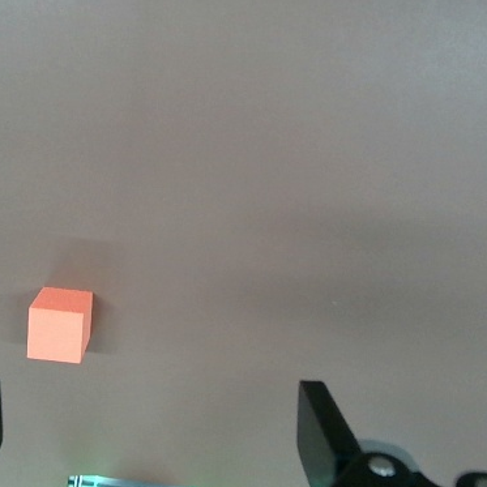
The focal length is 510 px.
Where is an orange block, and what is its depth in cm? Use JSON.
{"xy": [60, 311], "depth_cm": 55.9}
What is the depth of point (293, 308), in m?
0.621
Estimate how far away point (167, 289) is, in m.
0.612
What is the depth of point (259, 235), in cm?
59.6
